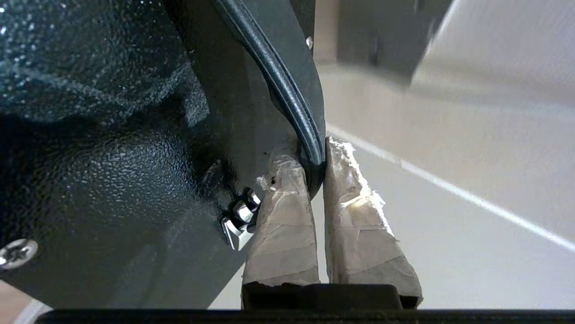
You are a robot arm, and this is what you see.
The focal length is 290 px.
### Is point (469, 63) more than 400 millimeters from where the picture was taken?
No.

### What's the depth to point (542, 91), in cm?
Approximately 23.6 centimeters.

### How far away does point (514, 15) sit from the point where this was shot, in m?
Approximately 0.199 meters.

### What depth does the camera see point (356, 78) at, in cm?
Approximately 35.1 centimeters.

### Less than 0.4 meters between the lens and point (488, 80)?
Yes.

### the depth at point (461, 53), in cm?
Approximately 24.8 centimeters.

